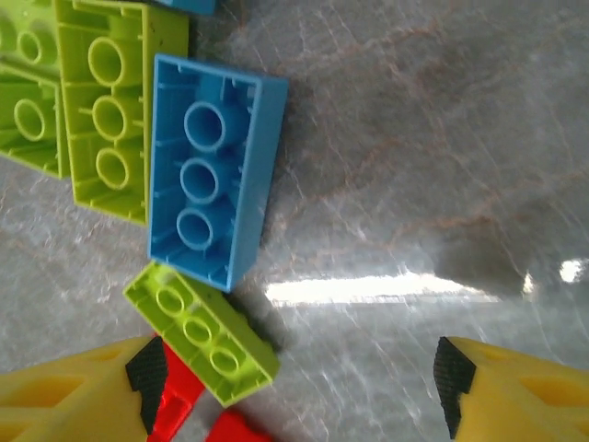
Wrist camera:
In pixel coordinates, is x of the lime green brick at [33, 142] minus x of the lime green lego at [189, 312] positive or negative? negative
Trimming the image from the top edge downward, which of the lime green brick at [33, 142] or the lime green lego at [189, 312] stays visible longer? the lime green lego
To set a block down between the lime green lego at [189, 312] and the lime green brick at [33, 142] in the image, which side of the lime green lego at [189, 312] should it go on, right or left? left
